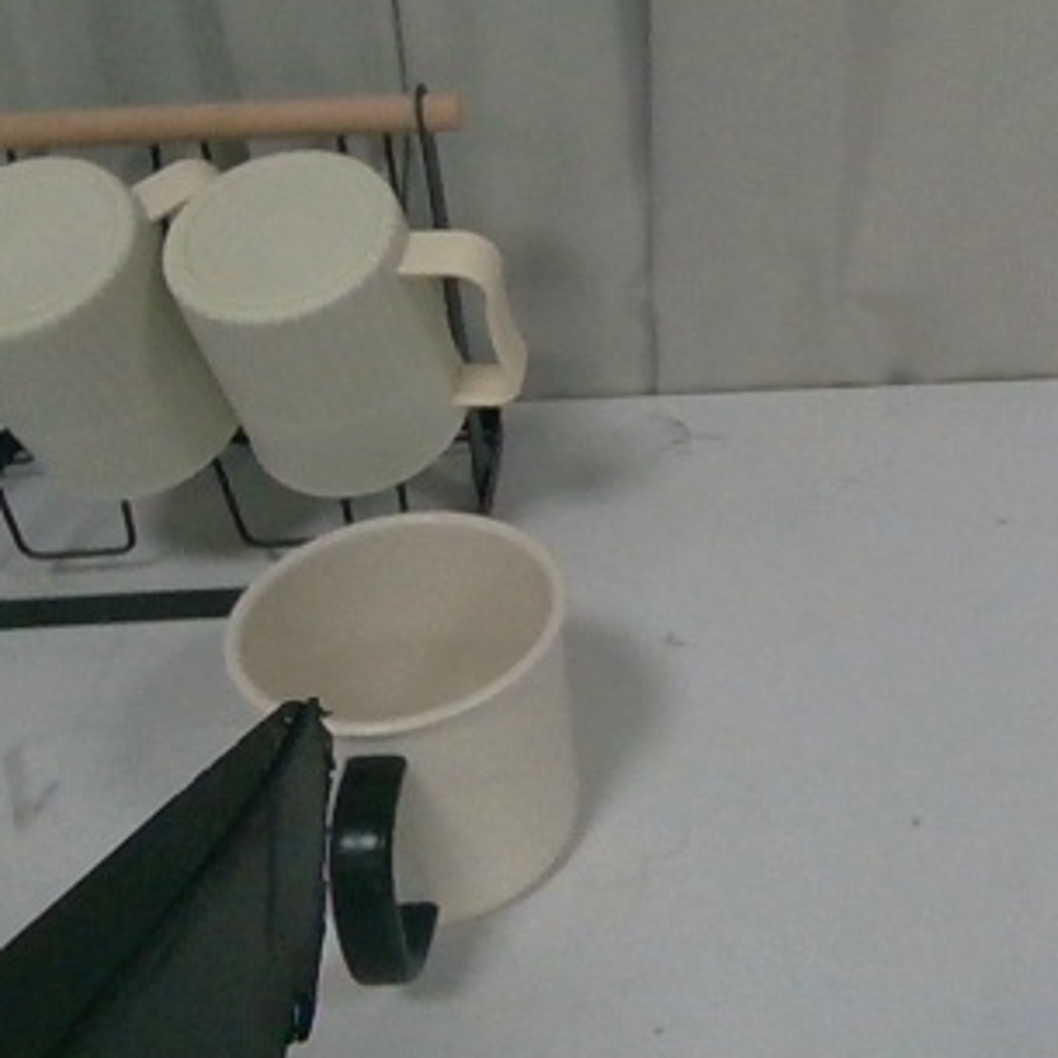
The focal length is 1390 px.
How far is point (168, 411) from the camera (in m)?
0.463
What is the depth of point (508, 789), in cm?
38.0
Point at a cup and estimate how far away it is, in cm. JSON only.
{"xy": [428, 678], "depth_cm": 45.0}
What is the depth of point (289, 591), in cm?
40.3
